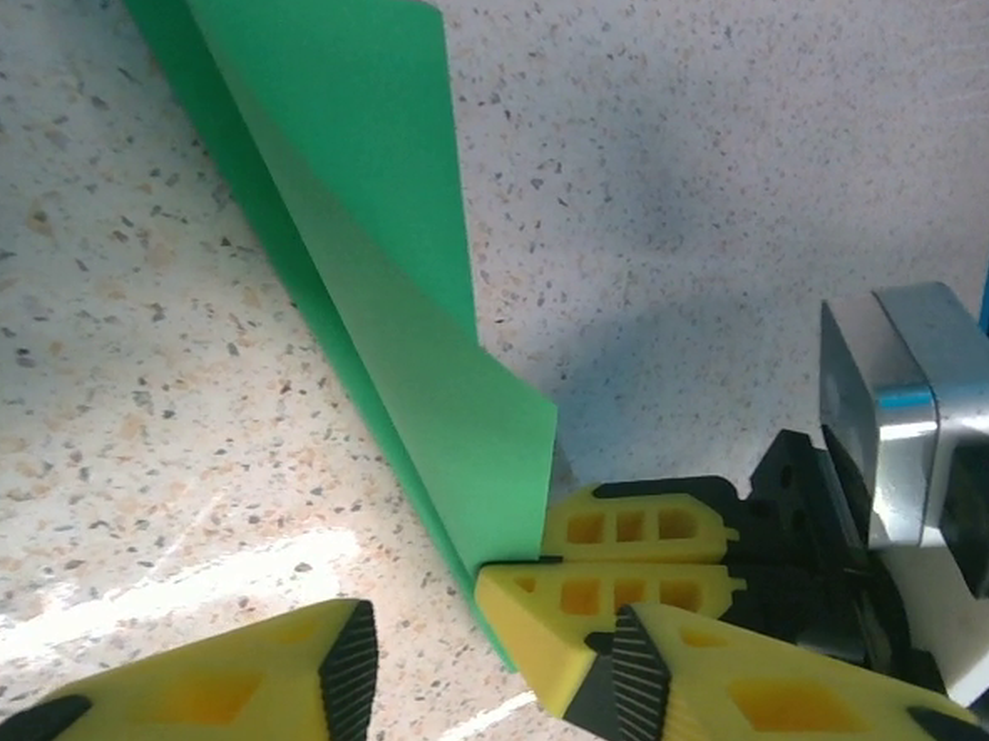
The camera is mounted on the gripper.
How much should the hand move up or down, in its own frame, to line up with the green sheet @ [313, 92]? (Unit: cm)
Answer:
Up 6.7 centimetres.
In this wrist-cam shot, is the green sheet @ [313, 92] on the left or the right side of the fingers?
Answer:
Left.
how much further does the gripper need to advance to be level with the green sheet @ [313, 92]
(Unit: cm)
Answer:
Roughly 8.9 centimetres.
